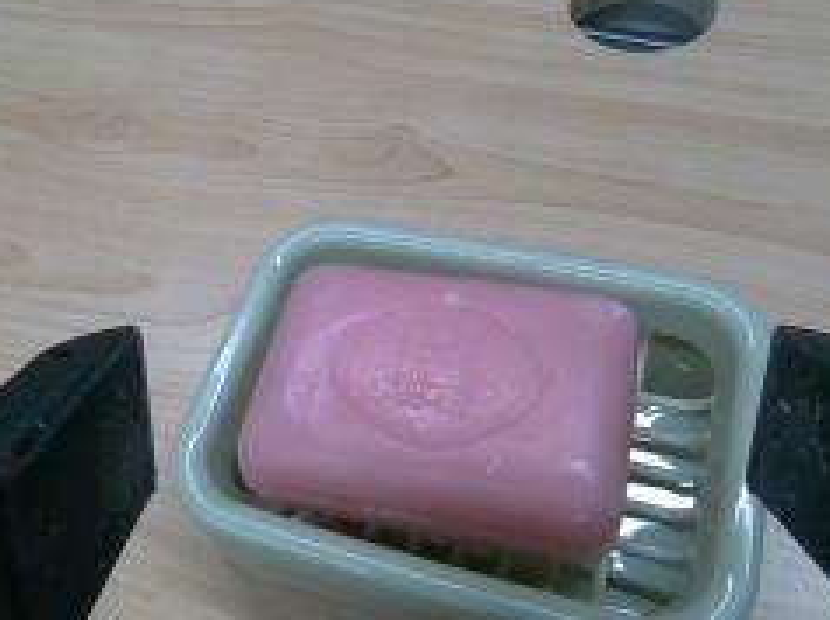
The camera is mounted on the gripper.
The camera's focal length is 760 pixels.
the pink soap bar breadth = 2 inches
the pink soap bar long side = 3 inches
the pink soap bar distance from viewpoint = 6 inches
